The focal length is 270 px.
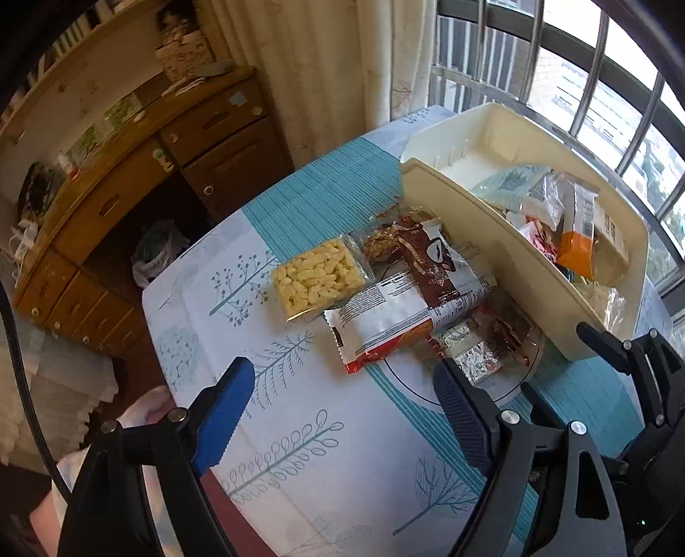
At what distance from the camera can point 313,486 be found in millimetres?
195

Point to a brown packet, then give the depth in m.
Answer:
[434, 262], 0.231 m

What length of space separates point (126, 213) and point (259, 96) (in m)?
0.550

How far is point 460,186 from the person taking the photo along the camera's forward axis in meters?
0.224

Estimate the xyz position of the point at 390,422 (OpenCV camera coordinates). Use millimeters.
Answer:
(44, 132, 218)

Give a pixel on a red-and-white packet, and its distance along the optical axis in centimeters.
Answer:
(386, 318), 22.3 centimeters

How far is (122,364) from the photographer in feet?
3.072

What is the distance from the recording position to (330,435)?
218 mm

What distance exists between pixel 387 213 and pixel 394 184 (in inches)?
2.85

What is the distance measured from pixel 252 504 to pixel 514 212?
43.7 cm

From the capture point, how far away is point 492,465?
2.11 inches

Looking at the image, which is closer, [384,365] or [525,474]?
[525,474]

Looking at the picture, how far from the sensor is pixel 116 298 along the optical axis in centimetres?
75.1

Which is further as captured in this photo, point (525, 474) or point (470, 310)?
point (470, 310)

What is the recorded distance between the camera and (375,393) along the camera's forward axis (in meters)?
0.232

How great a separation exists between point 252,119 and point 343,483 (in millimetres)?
914

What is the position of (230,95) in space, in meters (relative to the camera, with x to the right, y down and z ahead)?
(-0.326, -0.545, 0.602)

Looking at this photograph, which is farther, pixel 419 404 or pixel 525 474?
pixel 419 404

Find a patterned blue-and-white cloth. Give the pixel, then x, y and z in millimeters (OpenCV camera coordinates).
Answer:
(300, 452), at (-40, 165, 213)

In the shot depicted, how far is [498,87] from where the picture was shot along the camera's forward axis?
0.383m
